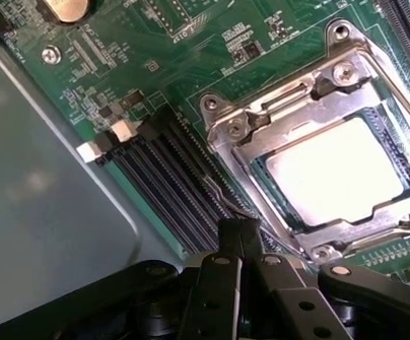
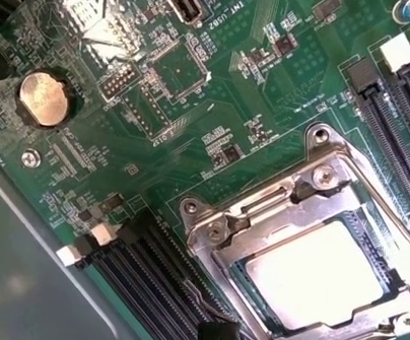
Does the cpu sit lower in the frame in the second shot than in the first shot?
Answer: yes
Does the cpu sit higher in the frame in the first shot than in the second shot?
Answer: yes
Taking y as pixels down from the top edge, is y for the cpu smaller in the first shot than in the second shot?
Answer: yes
